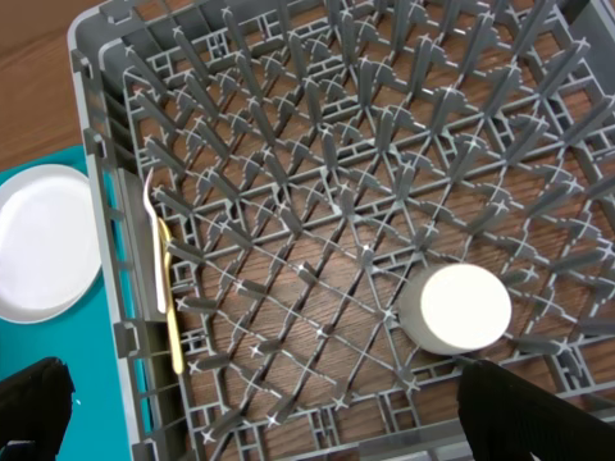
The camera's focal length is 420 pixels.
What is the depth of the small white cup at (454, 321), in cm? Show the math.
Real size ≈ 6.0 cm
Edges: (454, 264), (454, 354)
Size in the image = 354 − 264 = 90 px
Distance = focal length × real size ÷ size in the image = 420 × 6.0 ÷ 90 = 28.0 cm
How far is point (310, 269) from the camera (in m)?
0.372
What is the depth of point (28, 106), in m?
0.556
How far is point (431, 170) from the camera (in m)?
0.399
